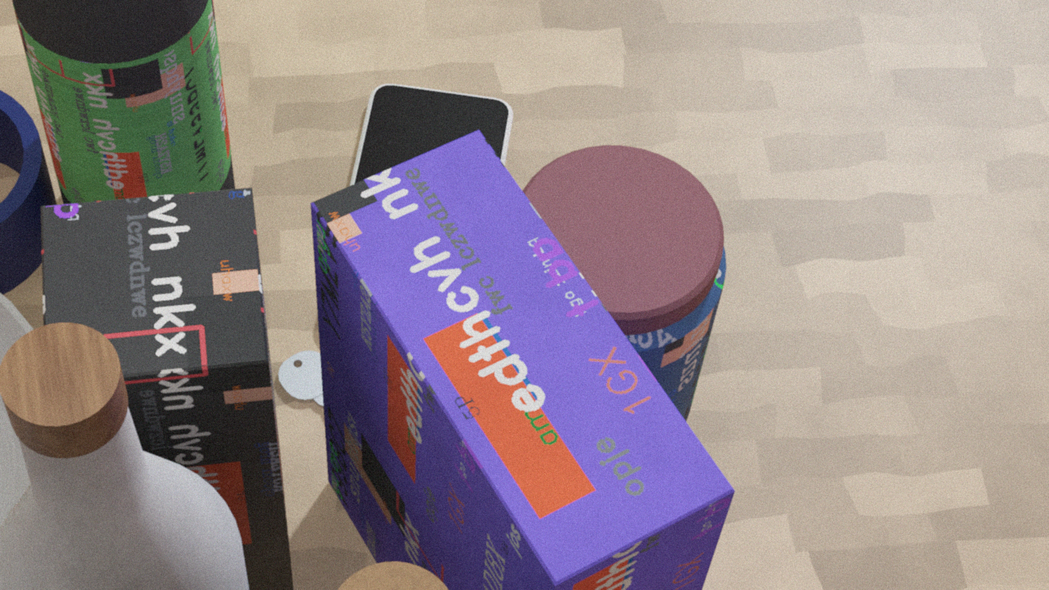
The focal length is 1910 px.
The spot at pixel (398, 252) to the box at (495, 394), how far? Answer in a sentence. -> The box at (495, 394) lies at a distance from the spot at pixel (398, 252) of about 0.061 m.
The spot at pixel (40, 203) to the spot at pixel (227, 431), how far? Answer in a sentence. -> The spot at pixel (227, 431) lies at a distance from the spot at pixel (40, 203) of about 0.230 m.
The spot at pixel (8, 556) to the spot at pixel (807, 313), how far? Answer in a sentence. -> The spot at pixel (807, 313) lies at a distance from the spot at pixel (8, 556) of about 0.420 m.
